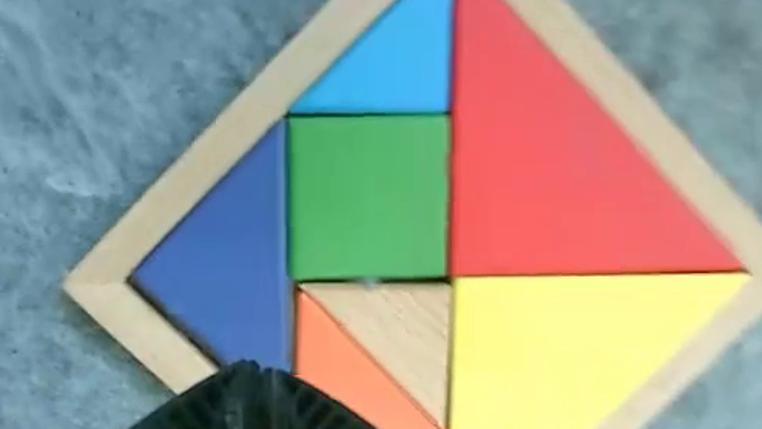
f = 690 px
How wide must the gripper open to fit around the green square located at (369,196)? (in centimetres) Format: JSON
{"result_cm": 3.5}
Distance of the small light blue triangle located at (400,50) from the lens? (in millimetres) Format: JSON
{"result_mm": 148}
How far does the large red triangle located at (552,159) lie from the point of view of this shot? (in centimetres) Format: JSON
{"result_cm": 15.3}
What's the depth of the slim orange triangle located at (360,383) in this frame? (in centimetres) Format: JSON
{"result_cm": 15.7}
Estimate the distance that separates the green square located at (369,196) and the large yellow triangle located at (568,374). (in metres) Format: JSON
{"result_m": 0.061}
